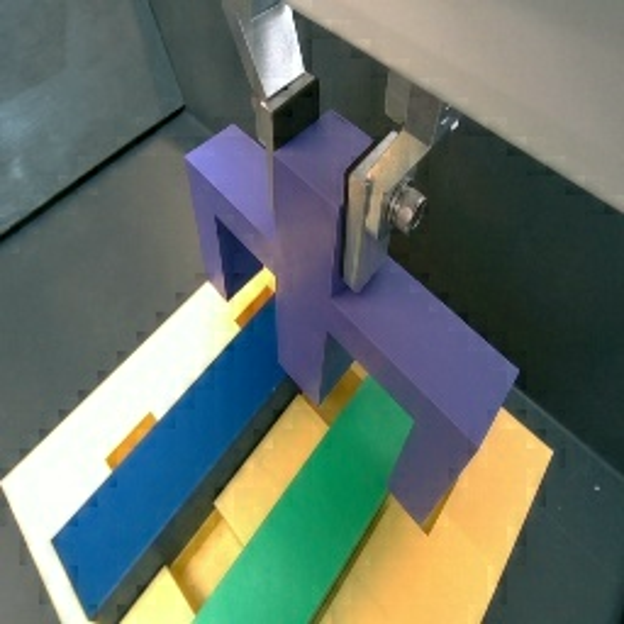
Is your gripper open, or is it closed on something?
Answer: Closed on an object.
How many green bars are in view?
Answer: Just one.
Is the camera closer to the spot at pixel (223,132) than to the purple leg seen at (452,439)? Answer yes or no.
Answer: no
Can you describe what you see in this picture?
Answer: A gripper holds a purple piece with downward legs over a pale yellow slotted board, where a blue bar and a green bar lie side by side.
